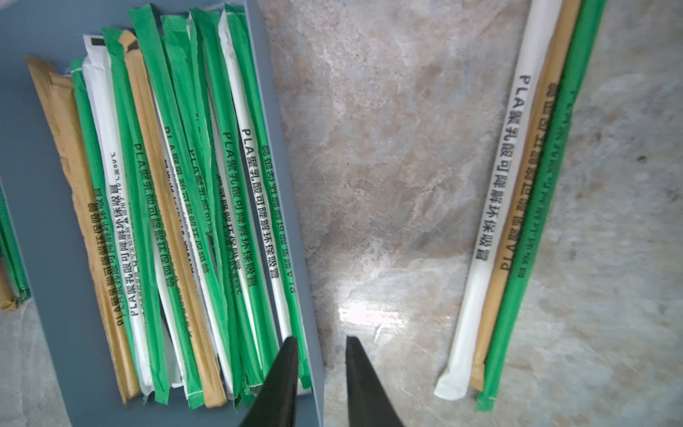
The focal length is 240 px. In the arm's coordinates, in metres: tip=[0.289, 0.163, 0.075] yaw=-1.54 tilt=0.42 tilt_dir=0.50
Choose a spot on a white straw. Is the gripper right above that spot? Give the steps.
White straw: pixel (495, 222)
Spot straight below the gripper: (352, 288)
Gap right in the image ≈ 0.078 m
Gap up in the image ≈ 0.044 m
Image right, in the arm's axes = (cos(yaw), sin(yaw)) = (cos(-1.54), sin(-1.54)) = (0.031, -1.000)
Image up, in the arm's axes = (-sin(yaw), cos(yaw)) = (1.000, 0.031)
Move = gap right × image right + gap up × image up = 0.078 × (0.031, -1.000) + 0.044 × (1.000, 0.031) = (0.046, -0.077) m
New position = tip + move = (0.289, 0.163) + (0.046, -0.077) = (0.335, 0.086) m
Distance to move = √(0.046² + (-0.077)²) = 0.090 m
Lined up (within 0.02 m)? 0.090 ≥ 0.02, so no
